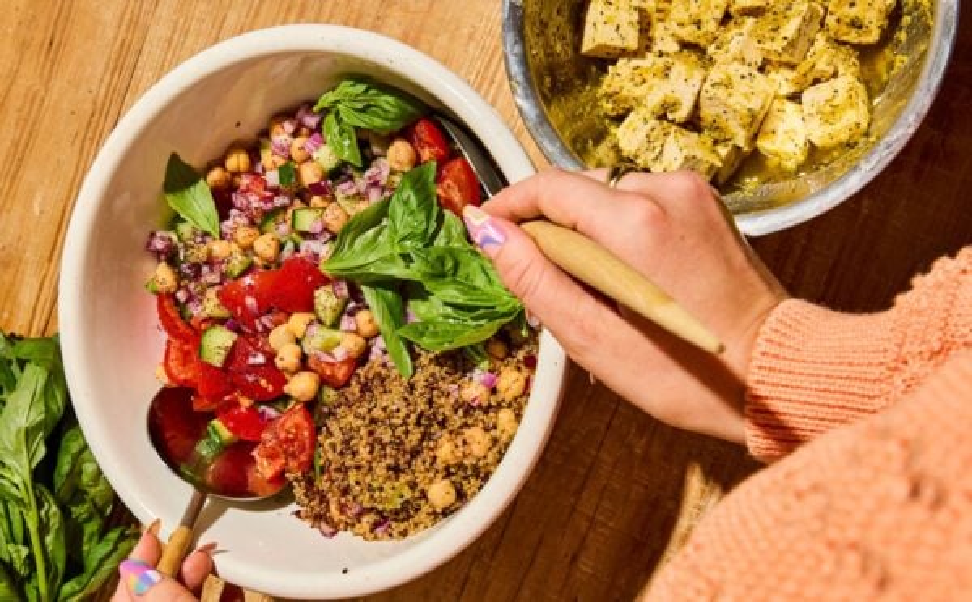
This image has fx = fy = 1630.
nearer the camera? the cherry tomato half located at (x=457, y=185) or the metal spoon located at (x=587, y=254)

The metal spoon.

In this picture, how far from the camera is the basil sprig located at (x=422, y=272)?

~0.902 m.

How wide is the cherry tomato half located at (x=457, y=185), so I know how far to open the claw?

~0.024 m.

Would the basil sprig located at (x=422, y=272) go between two walls 0.1 m apart?

Yes.

